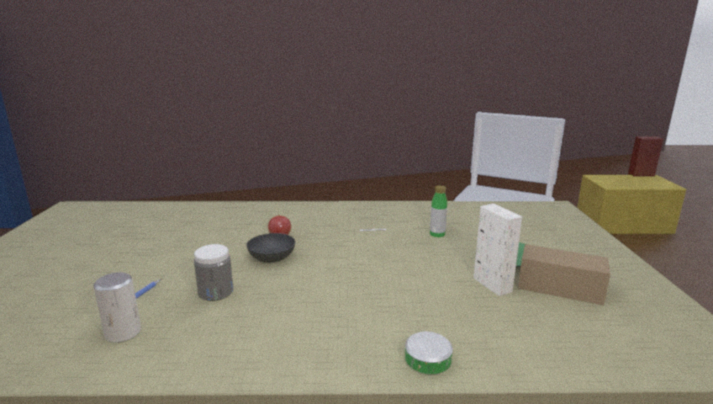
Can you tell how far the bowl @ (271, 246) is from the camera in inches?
Approx. 50.6 in.

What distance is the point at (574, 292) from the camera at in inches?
Approx. 41.3 in.

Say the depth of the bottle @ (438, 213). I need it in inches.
Approx. 53.0 in.

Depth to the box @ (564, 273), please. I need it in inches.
Approx. 41.2 in.

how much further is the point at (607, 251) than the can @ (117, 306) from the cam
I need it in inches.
Approx. 16.2 in.

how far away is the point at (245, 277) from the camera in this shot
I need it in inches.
Approx. 45.2 in.

